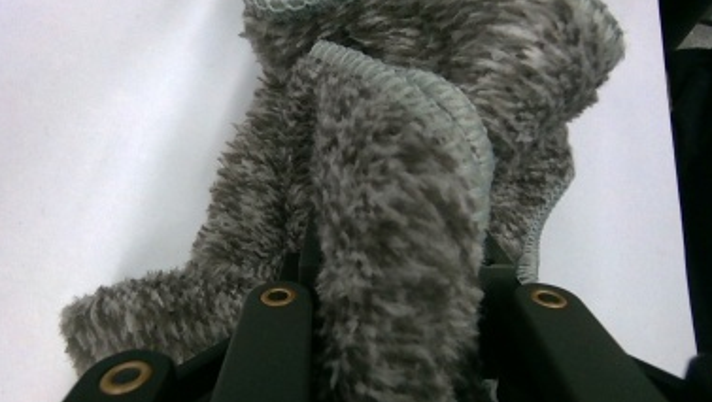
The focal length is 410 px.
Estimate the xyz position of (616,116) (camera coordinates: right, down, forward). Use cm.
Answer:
(10.4, -3.4, 16.4)

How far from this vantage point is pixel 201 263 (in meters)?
0.11

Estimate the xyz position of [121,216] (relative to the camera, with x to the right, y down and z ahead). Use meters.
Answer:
(-0.080, 0.005, 0.138)

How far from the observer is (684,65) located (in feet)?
0.98

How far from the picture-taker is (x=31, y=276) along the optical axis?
12.9 centimetres

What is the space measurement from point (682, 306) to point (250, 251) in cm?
14.5

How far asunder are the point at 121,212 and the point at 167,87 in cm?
5.1

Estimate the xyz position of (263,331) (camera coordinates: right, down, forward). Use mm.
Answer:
(-14, 20, 63)

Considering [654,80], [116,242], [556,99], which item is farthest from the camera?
[654,80]

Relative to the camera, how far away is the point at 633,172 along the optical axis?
156 millimetres

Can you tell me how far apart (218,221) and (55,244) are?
6.3 cm

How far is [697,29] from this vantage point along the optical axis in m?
1.04

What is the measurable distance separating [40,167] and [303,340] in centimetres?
13.5

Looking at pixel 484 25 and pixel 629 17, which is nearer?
pixel 484 25

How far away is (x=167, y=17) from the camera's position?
0.545 ft

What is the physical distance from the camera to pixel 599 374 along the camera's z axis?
0.05m

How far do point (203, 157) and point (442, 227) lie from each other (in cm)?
11.0

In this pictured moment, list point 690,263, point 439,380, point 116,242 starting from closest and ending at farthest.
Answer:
point 439,380, point 116,242, point 690,263

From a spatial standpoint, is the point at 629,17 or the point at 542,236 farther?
the point at 629,17

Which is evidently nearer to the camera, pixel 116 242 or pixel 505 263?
pixel 505 263

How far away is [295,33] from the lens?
0.10 meters

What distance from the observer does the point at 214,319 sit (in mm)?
99
